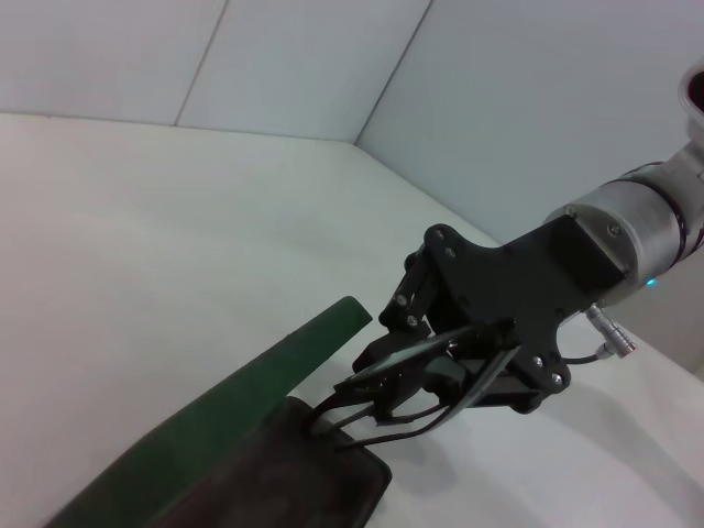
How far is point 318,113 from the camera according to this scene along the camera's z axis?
2.726ft

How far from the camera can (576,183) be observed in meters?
0.846

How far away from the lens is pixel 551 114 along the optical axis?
33.44 inches

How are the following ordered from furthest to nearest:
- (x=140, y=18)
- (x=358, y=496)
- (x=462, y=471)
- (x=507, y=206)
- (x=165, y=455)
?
(x=507, y=206) > (x=140, y=18) > (x=462, y=471) > (x=358, y=496) > (x=165, y=455)

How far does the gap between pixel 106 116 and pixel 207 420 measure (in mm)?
434

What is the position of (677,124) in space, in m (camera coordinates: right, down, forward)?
(0.390, -0.167, 0.794)

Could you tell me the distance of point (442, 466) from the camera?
379 millimetres

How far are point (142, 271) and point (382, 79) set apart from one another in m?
0.608

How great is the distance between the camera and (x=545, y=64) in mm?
847

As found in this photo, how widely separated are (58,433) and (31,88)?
1.019ft

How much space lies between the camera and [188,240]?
1.508 feet

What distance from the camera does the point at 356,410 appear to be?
37.4 cm

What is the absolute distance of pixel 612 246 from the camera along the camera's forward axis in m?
0.338

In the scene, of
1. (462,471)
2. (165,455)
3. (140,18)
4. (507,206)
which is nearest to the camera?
(165,455)

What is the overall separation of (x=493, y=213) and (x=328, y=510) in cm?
66.3

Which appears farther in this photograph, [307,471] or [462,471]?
[462,471]

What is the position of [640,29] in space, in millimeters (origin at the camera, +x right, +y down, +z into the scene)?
(349, -282, 798)

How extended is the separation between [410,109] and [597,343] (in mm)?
400

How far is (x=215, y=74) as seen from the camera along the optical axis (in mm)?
630

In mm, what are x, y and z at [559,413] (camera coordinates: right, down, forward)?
(167, 114, 525)

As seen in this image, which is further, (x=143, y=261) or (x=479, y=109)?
(x=479, y=109)

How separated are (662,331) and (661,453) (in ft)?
4.122

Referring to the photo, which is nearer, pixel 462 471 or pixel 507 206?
pixel 462 471
